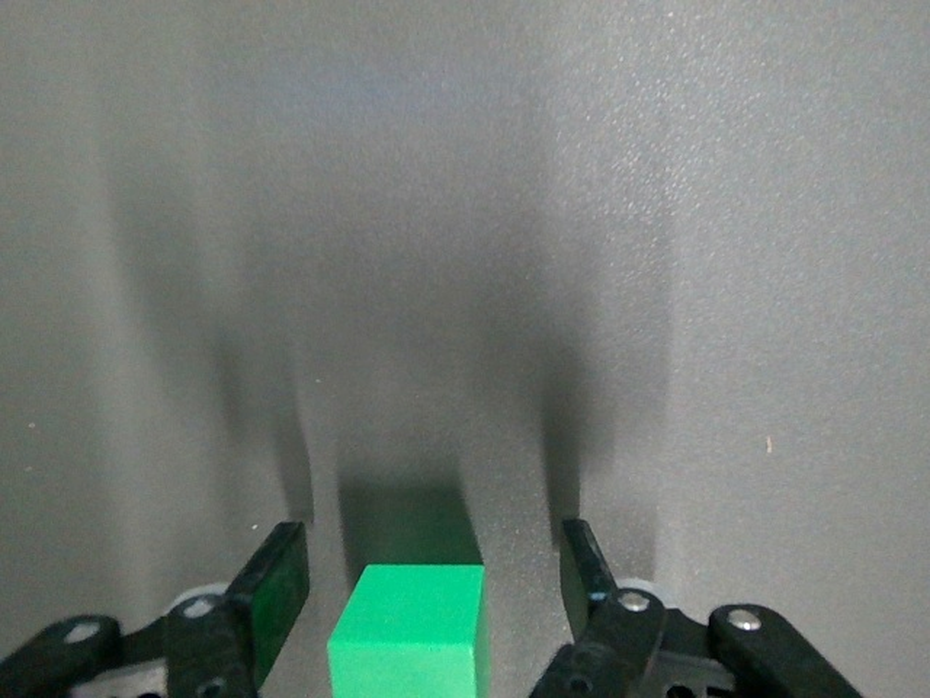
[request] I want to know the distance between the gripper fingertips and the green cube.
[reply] 3.5 centimeters
